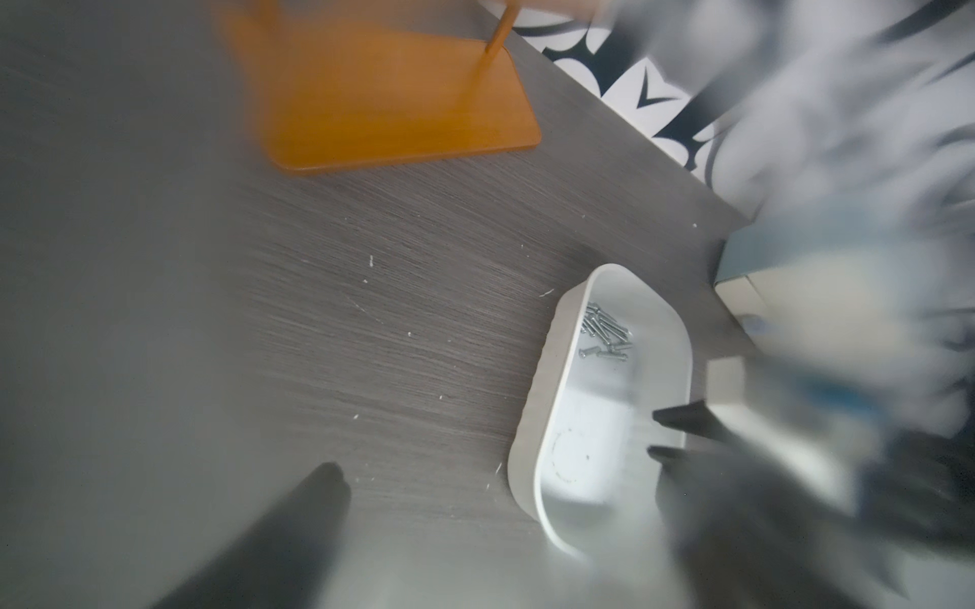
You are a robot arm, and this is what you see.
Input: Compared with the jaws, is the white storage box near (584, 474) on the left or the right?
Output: right
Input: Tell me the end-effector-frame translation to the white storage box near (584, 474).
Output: right: 9.3 centimeters / down: 21.6 centimeters / forward: 16.8 centimeters
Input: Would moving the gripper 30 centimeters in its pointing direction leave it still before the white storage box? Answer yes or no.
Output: no
